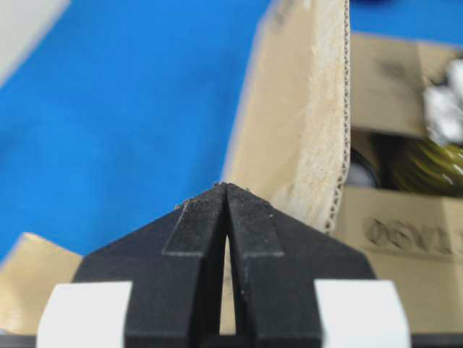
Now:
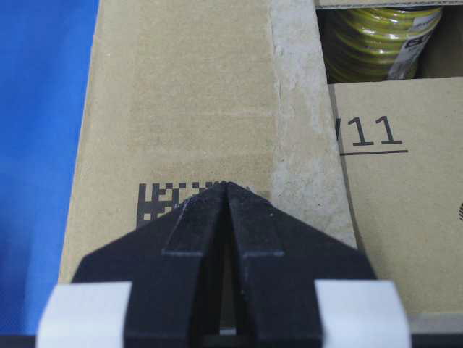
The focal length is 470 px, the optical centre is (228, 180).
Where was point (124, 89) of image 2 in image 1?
hidden
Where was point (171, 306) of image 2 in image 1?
on the gripper
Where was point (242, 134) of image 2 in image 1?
hidden
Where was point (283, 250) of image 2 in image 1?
on the gripper
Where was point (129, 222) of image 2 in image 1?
hidden
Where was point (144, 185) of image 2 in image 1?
hidden
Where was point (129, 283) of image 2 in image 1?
on the gripper
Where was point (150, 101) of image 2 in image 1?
hidden
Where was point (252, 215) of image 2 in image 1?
on the gripper
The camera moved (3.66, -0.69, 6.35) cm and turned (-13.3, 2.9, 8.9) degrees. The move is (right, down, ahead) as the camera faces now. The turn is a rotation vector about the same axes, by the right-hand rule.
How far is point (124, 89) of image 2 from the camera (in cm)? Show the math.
Match in image 1: hidden, so can't triangulate
Depth ≈ 17.7 cm
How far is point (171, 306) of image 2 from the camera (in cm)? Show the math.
Match in image 1: it moves with the camera, so can't triangulate
Depth ≈ 8.2 cm
